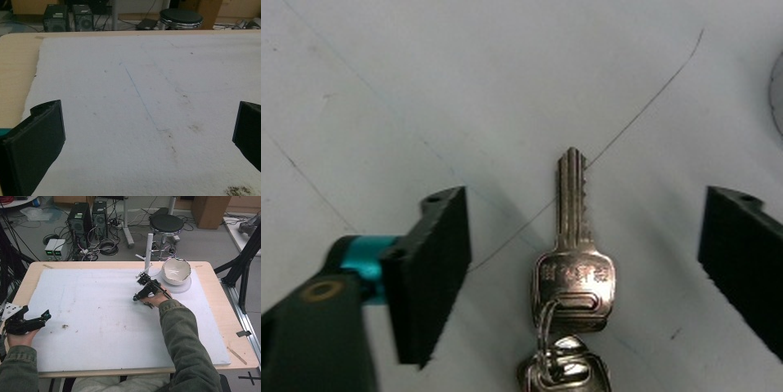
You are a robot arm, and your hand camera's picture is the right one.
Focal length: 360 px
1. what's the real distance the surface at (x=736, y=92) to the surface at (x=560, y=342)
99 millimetres
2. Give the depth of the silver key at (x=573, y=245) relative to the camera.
108 millimetres
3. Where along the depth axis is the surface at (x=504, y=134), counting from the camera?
120 millimetres
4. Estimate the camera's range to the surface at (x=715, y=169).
111 millimetres
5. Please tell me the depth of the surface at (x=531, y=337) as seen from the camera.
108 millimetres
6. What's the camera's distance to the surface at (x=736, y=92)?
114 millimetres
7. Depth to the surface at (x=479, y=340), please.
110 millimetres
